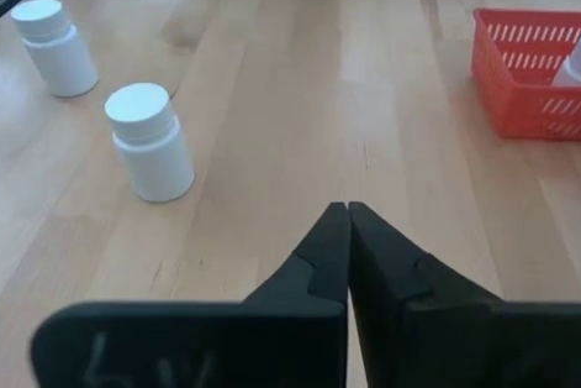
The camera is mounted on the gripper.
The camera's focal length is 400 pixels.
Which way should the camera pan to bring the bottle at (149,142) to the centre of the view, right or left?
left
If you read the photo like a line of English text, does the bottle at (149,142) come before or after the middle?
before
